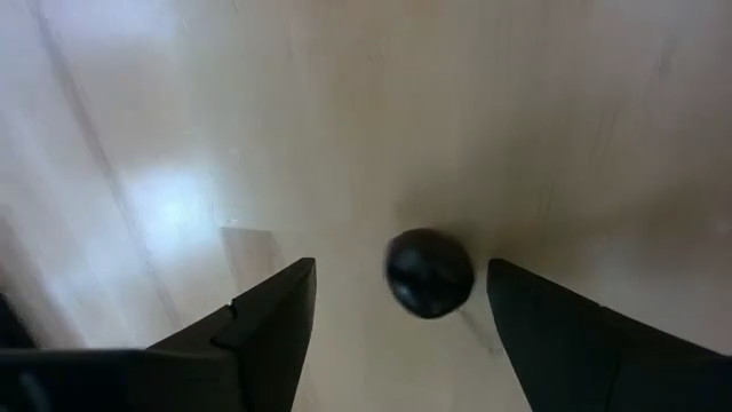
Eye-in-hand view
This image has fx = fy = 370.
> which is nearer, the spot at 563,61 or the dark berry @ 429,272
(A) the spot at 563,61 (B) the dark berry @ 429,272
A
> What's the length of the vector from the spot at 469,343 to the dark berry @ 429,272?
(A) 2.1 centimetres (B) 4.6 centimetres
B
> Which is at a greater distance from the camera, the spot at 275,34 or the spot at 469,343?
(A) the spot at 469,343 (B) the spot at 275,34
A
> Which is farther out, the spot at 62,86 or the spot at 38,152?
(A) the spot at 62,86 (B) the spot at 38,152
B
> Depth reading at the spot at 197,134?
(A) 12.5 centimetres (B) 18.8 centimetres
A
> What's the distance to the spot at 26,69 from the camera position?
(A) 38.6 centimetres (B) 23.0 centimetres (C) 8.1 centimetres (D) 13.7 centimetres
D
